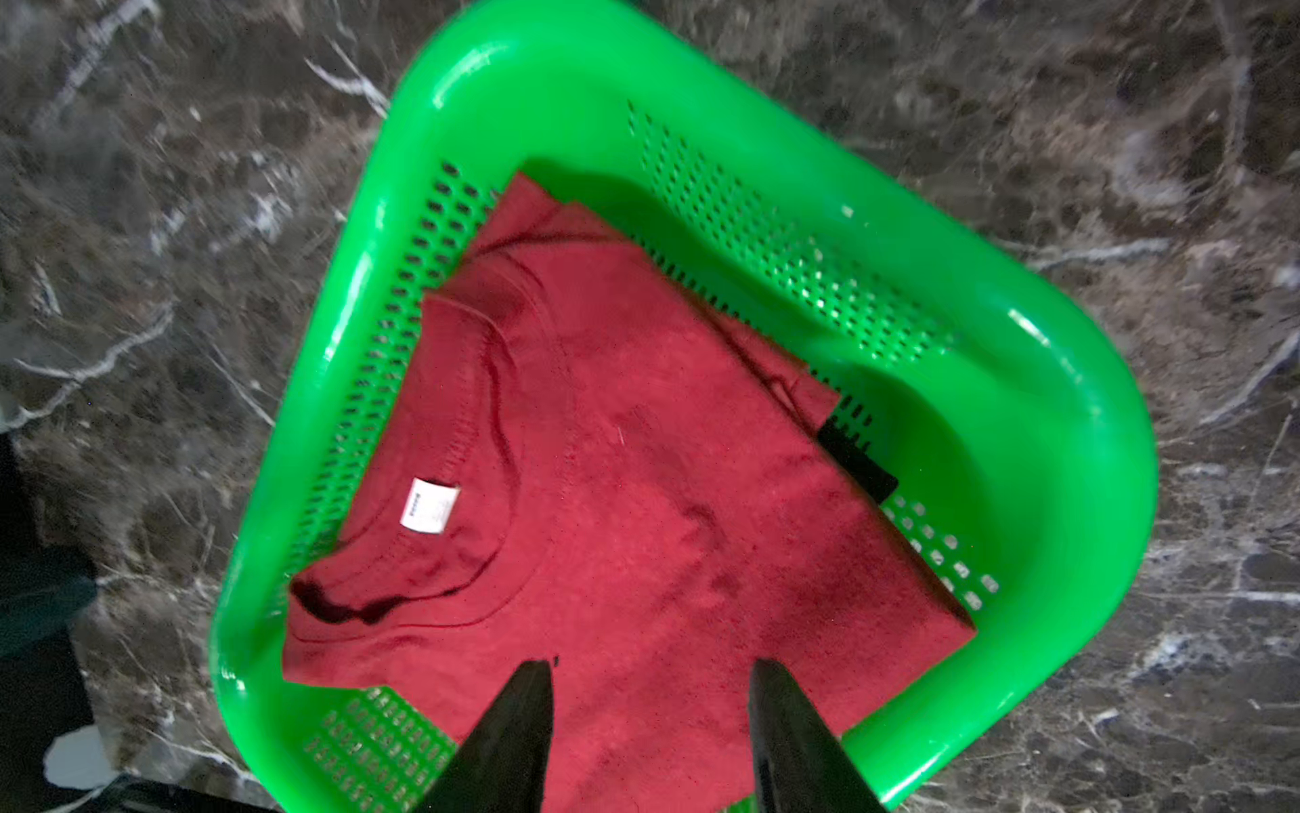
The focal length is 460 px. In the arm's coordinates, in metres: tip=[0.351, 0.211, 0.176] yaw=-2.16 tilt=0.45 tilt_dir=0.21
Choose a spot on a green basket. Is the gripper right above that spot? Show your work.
Green basket: at (990, 393)
Spot straight below the gripper: (724, 512)
Error right in the picture ≈ 0.085 m
Error up in the picture ≈ 0.047 m
Picture right, in the arm's axes = (cos(yaw), sin(yaw)) = (cos(-2.16), sin(-2.16)) = (-0.556, -0.831)
Picture up, in the arm's axes = (-sin(yaw), cos(yaw)) = (0.831, -0.556)
Move = error right × picture right + error up × picture up = 0.085 × (-0.556, -0.831) + 0.047 × (0.831, -0.556) = (-0.008, -0.097) m
Goal = tip + move = (0.351, 0.211) + (-0.008, -0.097) = (0.343, 0.114) m
Length of the move = √((-0.008)² + (-0.097)²) = 0.097 m
Lined up (within 0.02 m)? 0.097 ≥ 0.02, so no
